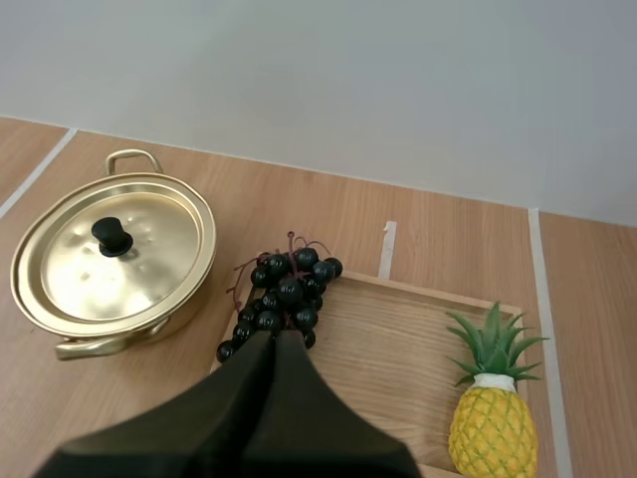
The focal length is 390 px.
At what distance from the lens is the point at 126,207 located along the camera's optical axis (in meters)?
0.36

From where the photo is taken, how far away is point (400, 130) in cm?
41.3

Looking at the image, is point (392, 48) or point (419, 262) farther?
point (419, 262)

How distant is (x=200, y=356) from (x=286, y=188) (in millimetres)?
219

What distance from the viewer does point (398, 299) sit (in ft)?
1.25

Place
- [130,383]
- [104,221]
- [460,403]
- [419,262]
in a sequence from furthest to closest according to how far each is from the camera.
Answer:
1. [419,262]
2. [130,383]
3. [104,221]
4. [460,403]

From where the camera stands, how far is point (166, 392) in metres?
0.34

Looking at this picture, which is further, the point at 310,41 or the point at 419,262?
the point at 419,262

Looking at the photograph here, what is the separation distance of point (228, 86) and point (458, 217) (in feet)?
0.98

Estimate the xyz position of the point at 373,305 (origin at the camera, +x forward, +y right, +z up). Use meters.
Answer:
(0.377, 0.051, -0.061)

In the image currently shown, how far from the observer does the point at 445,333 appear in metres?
0.36

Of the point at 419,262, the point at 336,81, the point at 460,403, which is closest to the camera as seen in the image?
the point at 460,403

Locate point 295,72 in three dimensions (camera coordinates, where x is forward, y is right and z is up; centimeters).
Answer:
(38.3, -2.6, 17.0)

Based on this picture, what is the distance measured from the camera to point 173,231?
34.6 cm

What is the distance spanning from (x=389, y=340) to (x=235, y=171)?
0.927 feet

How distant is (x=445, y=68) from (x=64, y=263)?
0.38 meters

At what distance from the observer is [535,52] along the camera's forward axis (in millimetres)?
316

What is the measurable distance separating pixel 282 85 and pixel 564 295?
36.4 centimetres

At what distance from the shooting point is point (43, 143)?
514mm

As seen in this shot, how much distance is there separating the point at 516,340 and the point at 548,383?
4.5 centimetres

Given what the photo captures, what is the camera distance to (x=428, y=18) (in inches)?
12.35

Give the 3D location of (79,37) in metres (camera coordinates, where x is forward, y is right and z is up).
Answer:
(0.407, -0.258, 0.219)

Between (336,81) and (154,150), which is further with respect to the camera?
(154,150)
